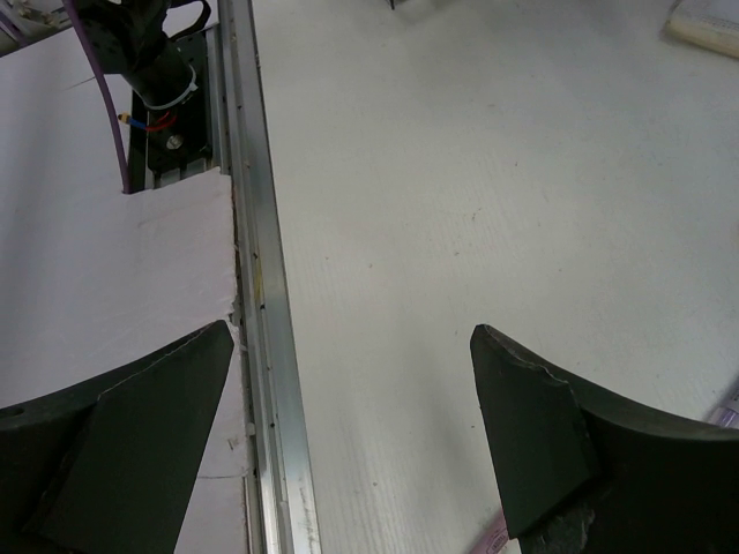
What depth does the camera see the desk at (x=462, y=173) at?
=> ~364 millimeters
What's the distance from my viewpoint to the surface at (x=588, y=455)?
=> ~72 millimeters
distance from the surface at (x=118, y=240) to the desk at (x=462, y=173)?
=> ~331 millimeters
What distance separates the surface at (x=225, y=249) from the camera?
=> ~393 millimeters
